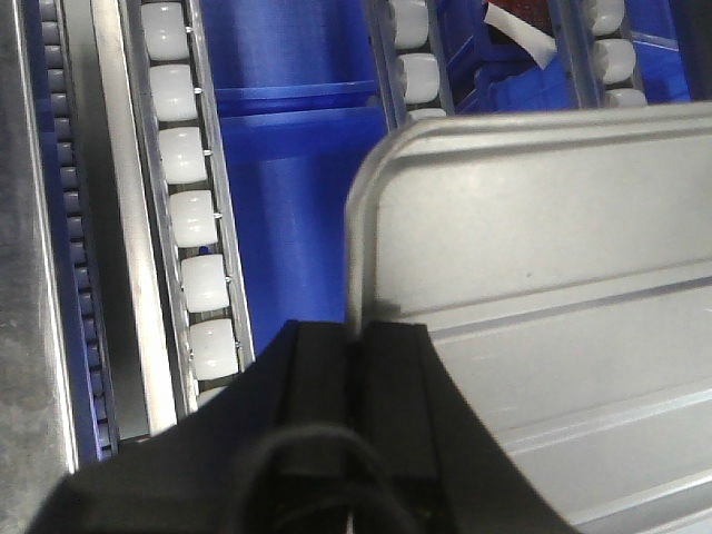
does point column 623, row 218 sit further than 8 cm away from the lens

Yep

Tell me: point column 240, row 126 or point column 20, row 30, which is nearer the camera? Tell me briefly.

I'd say point column 20, row 30.

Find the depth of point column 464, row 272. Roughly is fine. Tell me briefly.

About 14 cm from the camera.

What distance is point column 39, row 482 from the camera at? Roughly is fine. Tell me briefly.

About 25 cm from the camera.

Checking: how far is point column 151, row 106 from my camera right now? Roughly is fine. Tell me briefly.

It's about 29 cm away.

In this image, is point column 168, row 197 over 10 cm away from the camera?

Yep

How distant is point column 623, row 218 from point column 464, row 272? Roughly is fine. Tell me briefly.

Looks like 5 cm.

